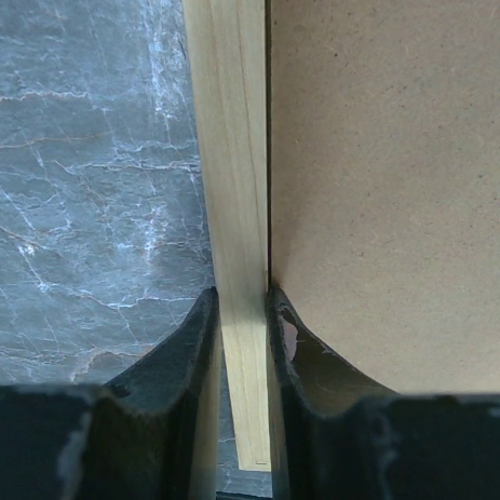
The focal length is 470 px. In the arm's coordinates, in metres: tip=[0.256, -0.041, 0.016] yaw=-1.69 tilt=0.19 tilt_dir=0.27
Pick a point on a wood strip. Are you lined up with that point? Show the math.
Wood strip: at (234, 5)
Going straight down, the gripper lands at: (244, 300)
Gap right in the image ~ 0.000 m
Gap up in the image ~ 0.088 m
Image right, in the arm's axes = (cos(yaw), sin(yaw)) = (cos(-1.69), sin(-1.69)) = (-0.119, -0.993)
Image up, in the arm's axes = (-sin(yaw), cos(yaw)) = (0.993, -0.119)
Move = gap right * image right + gap up * image up = 0.000 * (-0.119, -0.993) + 0.088 * (0.993, -0.119) = (0.087, -0.010) m
Target = tip + move = (0.256, -0.041) + (0.087, -0.010) = (0.343, -0.051) m
Length of the move = sqrt(0.087**2 + (-0.010)**2) = 0.088 m
Lined up (within 0.02 m)? 0.088 >= 0.02, so no
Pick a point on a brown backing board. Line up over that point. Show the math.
Brown backing board: at (486, 105)
Going straight down, the gripper lands at: (244, 300)
Gap right in the image ~ 0.056 m
Gap up in the image ~ 0.066 m
Image right, in the arm's axes = (cos(yaw), sin(yaw)) = (cos(-1.69), sin(-1.69)) = (-0.119, -0.993)
Image up, in the arm's axes = (-sin(yaw), cos(yaw)) = (0.993, -0.119)
Move = gap right * image right + gap up * image up = 0.056 * (-0.119, -0.993) + 0.066 * (0.993, -0.119) = (0.059, -0.063) m
Target = tip + move = (0.256, -0.041) + (0.059, -0.063) = (0.315, -0.104) m
Length of the move = sqrt(0.059**2 + (-0.063)**2) = 0.086 m
Lined up to begin with (within 0.02 m)? 0.086 >= 0.02, so no
